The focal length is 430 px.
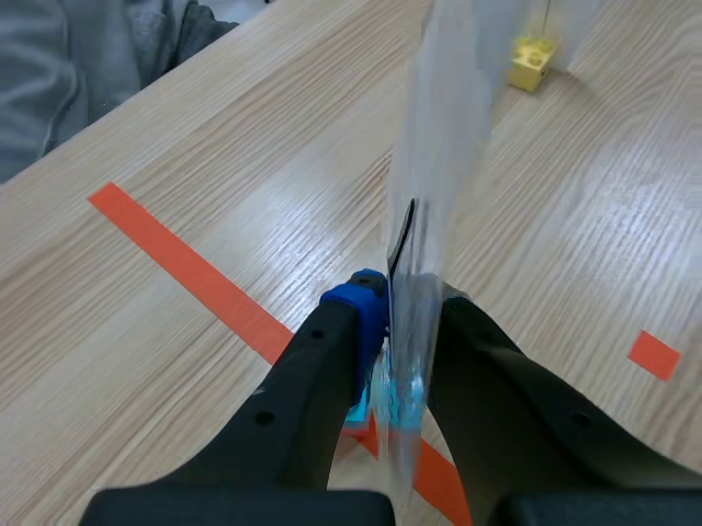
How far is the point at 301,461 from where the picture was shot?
0.068 meters

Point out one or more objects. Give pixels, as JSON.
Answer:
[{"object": "card", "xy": [439, 144]}]

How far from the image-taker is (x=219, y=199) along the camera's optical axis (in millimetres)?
289

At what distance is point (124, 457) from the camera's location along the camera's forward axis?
0.214 m

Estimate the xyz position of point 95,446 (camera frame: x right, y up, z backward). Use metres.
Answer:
(-0.132, -0.089, -0.217)

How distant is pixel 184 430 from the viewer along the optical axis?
218mm

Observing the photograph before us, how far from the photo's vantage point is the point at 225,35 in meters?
0.376

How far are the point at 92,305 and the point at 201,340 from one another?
0.247 ft

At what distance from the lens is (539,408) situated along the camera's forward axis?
0.071 metres

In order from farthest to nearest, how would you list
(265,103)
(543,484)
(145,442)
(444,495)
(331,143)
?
1. (265,103)
2. (331,143)
3. (145,442)
4. (444,495)
5. (543,484)

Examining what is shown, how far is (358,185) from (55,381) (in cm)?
21.1

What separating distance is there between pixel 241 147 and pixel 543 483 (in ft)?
0.963

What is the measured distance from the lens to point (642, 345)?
223 mm

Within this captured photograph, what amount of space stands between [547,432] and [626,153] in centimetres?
28.4

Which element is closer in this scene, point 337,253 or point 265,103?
point 337,253

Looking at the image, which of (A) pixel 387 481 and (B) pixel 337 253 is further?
(B) pixel 337 253

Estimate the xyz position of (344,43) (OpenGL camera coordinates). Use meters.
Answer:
(-0.008, 0.192, -0.359)

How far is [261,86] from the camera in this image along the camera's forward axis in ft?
1.117
